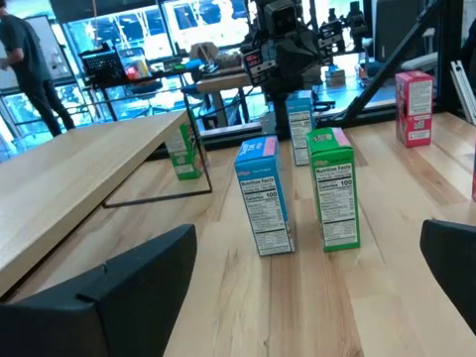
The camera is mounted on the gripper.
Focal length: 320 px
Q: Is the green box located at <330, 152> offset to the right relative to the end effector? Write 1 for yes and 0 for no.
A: 1
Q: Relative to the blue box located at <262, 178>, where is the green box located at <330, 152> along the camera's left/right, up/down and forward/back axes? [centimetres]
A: 7.0 to the right / 2.6 up / 1.9 back
